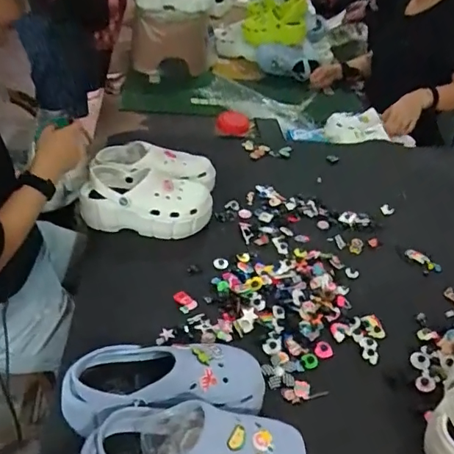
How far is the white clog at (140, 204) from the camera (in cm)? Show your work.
Endpoints: (78, 196), (212, 212)
True size ~ 26.2 cm
Apparent size = sqrt((212 - 78)**2 + (212 - 196)**2) = 135 px
Focal length ~ 480 px
Depth = focal length * true size / apparent size = 480 * 26.2 / 135 = 93.2 cm
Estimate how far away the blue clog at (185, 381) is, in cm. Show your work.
Endpoints: (61, 396), (261, 370)
True size ~ 25.8 cm
Apparent size = sqrt((261 - 61)**2 + (396 - 370)**2) = 202 px
Depth = focal length * true size / apparent size = 480 * 25.8 / 202 = 61.3 cm
